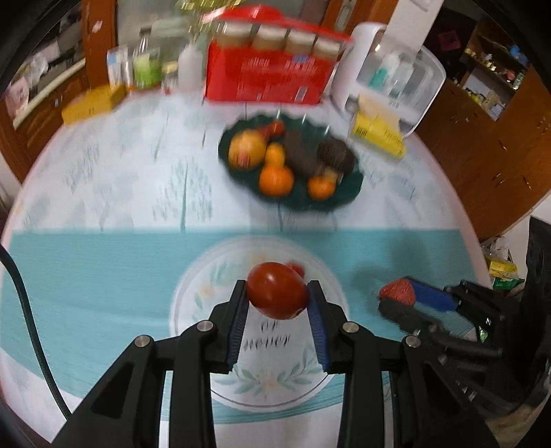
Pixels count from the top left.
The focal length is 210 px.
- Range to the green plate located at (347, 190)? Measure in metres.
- The depth is 0.310 m.
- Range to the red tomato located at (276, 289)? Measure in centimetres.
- About 10.4 cm.
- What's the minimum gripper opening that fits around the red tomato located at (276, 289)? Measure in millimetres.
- About 36 mm, judging by the image.
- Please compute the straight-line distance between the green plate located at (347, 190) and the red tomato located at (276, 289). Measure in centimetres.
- I'd say 25.3 cm.
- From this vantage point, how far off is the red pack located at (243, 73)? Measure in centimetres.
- The red pack located at (243, 73) sits about 33.4 cm away.
